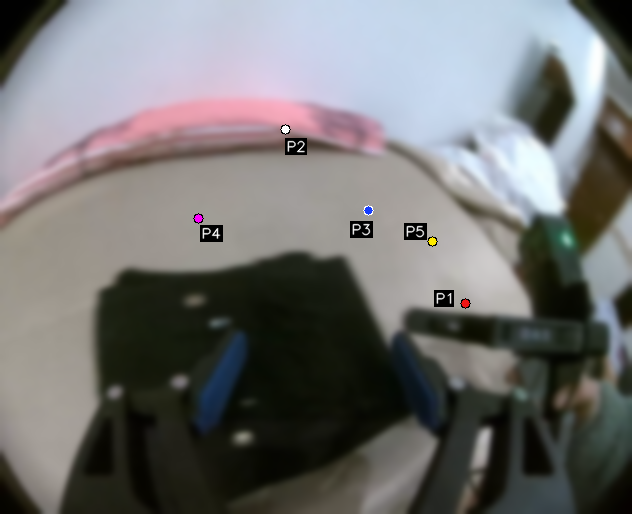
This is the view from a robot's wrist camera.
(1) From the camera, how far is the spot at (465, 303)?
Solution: Roughly 12.9 inches from the viewpoint.
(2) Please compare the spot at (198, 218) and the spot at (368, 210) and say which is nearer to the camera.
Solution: The spot at (198, 218) is the nearer one.
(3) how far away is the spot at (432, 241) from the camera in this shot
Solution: The camera is 15.5 inches from the spot at (432, 241).
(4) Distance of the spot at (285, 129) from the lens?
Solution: Roughly 15.3 inches from the viewpoint.
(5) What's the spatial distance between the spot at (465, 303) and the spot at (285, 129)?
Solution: Best guess: 16.8 inches.
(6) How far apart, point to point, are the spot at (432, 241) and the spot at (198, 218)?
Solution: ~14.9 inches
